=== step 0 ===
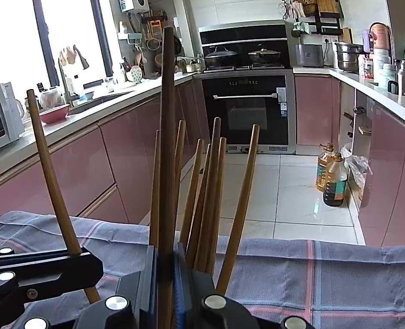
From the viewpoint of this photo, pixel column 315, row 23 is 2.2 m away.
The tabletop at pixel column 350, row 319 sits 0.2 m from the camera.
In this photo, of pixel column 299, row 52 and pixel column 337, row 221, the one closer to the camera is pixel column 337, row 221.
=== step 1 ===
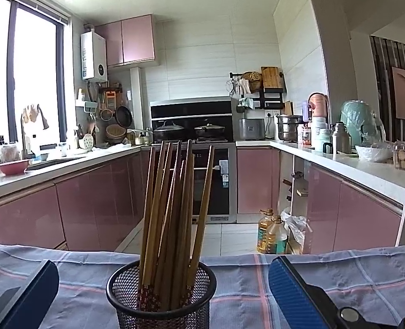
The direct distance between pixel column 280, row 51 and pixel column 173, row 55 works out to 1.2 m.
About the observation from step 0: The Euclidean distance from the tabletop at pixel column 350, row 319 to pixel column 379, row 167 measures 1.0 m.
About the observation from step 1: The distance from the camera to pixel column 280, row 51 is 2.8 m.
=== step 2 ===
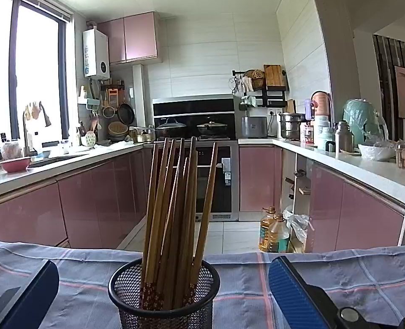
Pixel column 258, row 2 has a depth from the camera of 2.4 m.
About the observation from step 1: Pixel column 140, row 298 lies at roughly 0.2 m from the camera.
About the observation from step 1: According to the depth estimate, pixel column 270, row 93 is 2.8 m from the camera.
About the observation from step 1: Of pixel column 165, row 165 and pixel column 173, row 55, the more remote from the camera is pixel column 173, row 55.
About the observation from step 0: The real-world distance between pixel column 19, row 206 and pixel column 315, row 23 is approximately 2.8 m.
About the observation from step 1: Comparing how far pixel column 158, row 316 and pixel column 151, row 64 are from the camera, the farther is pixel column 151, row 64.
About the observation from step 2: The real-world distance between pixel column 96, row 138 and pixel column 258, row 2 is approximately 2.3 m.
